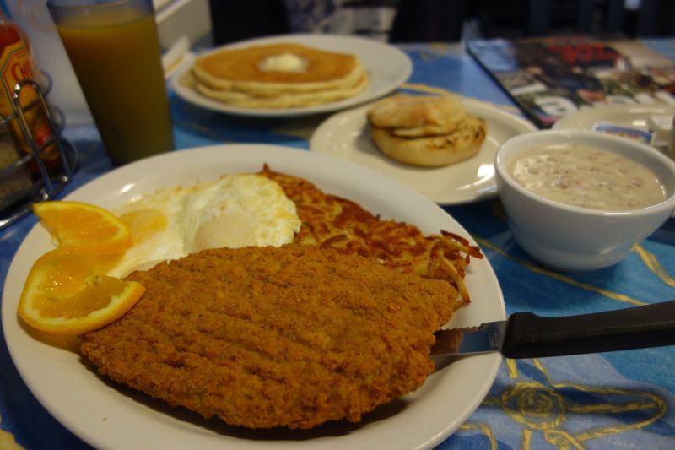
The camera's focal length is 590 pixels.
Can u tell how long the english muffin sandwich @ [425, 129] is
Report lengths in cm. about 9.3 cm
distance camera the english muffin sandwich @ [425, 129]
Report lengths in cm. about 46.4 cm
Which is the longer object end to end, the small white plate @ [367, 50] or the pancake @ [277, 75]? the small white plate
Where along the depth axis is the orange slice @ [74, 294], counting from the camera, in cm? about 33.0 cm
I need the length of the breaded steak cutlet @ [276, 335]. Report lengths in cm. about 18.1 cm
